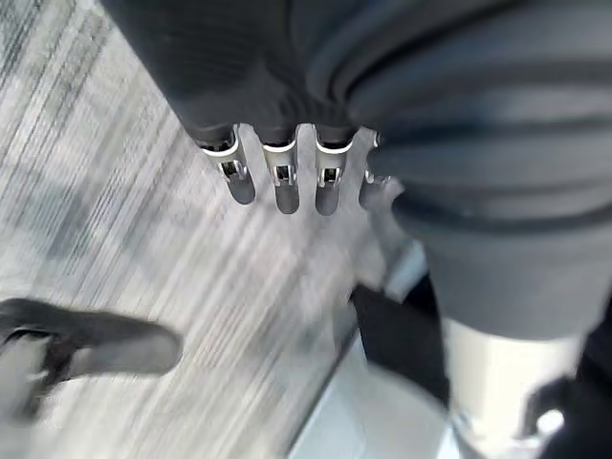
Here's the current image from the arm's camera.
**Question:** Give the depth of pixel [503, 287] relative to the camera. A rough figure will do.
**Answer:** ~7 cm

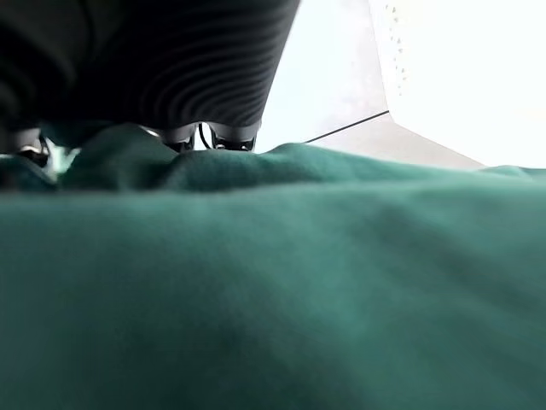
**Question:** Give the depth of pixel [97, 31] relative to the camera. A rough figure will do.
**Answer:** ~6 cm

